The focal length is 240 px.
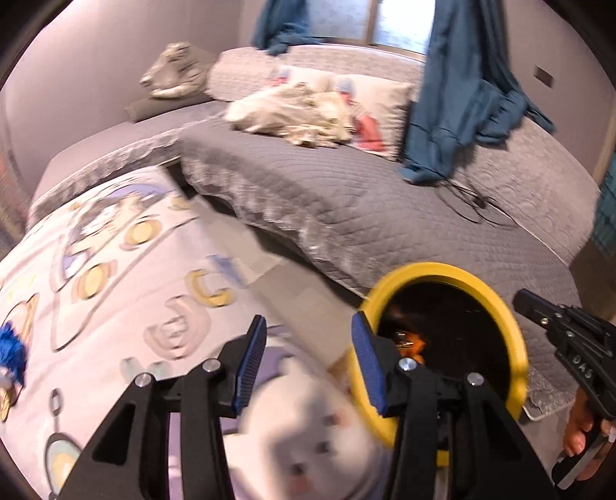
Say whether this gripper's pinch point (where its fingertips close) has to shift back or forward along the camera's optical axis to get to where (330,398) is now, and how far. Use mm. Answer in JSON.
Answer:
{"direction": "forward", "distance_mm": 45}

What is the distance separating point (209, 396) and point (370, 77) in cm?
118.3

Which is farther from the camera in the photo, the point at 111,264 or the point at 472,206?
the point at 472,206

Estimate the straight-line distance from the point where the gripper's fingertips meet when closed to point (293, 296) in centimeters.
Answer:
76.3

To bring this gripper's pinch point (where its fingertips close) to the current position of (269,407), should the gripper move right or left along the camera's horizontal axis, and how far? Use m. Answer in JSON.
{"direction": "left", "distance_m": 0.029}

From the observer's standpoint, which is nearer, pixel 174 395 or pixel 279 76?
pixel 174 395

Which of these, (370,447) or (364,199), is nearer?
(370,447)

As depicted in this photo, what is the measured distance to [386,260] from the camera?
584 millimetres

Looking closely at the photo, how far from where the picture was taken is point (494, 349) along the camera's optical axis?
269 millimetres

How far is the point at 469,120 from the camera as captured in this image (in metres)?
0.665

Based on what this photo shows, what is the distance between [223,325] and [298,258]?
2.700 feet

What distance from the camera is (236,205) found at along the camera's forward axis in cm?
89.0

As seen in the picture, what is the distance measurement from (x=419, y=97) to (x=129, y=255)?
109.0 cm

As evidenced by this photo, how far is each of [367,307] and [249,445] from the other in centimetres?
18.3

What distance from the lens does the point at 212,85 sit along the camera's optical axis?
4.718ft

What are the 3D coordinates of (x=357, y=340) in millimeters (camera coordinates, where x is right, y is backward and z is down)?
(24, -111, 39)

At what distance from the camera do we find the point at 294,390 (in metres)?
0.165

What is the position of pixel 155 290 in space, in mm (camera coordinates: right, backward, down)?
(-151, -196, 28)

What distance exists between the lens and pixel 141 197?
29.5 centimetres

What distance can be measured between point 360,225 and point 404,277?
0.330m

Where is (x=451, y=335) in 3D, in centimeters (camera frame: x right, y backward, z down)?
(24.6, -34.1, 12.6)

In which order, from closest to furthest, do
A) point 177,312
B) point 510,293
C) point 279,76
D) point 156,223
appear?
point 177,312 < point 156,223 < point 510,293 < point 279,76

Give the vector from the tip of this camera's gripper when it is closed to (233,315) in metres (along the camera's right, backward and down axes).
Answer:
(-0.068, -0.072, 0.014)

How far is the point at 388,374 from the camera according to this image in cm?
7.5

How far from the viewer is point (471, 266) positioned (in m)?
0.476

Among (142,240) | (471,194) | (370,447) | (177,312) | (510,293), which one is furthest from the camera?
(471,194)

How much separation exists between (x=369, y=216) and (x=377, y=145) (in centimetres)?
46.5
